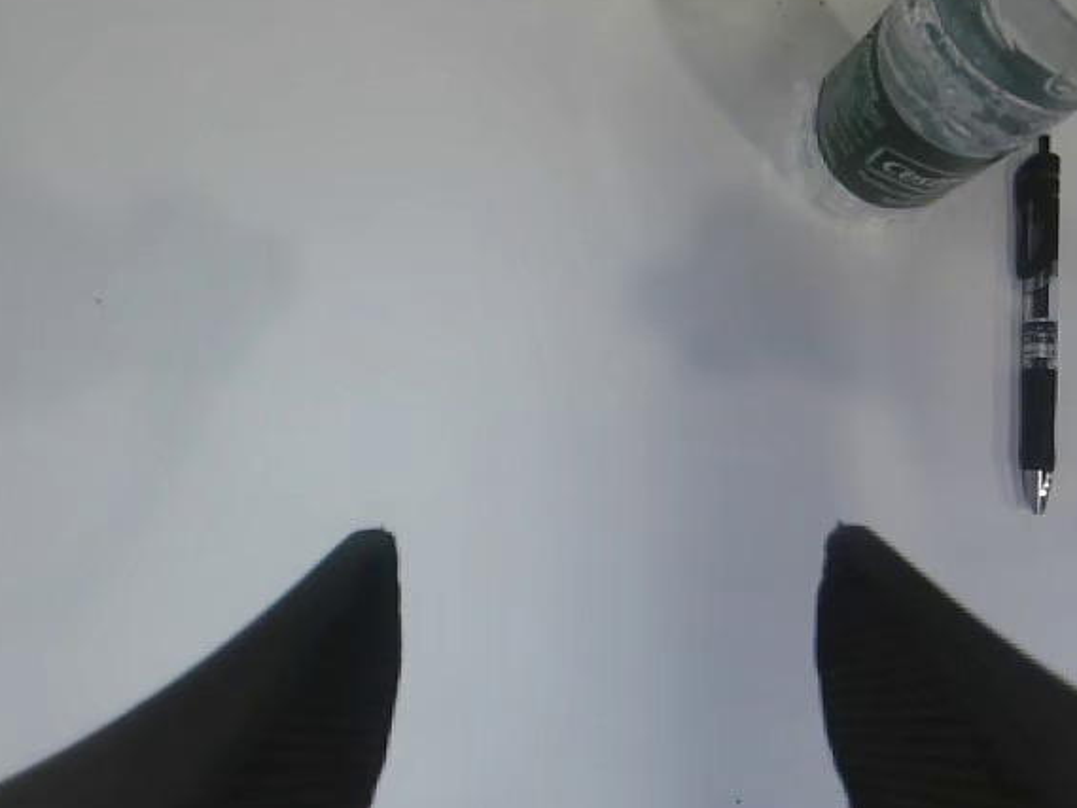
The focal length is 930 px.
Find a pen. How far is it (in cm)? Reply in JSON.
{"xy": [1036, 186], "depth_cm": 36.4}
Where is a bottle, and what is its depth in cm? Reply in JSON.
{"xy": [1023, 19], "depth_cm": 23.6}
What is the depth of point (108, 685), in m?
0.308
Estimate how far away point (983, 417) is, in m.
0.357
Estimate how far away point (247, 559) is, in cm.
31.9
